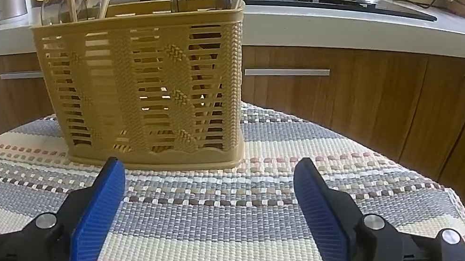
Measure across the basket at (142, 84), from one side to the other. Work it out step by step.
Actual size ≈ 16.1 cm
Edge pixels: (137, 2), (141, 167)
Size in pixels = √((141 − 137)² + (167 − 2)²) = 165 px
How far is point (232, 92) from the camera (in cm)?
23.2
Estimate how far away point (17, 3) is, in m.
0.494
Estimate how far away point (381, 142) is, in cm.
52.4
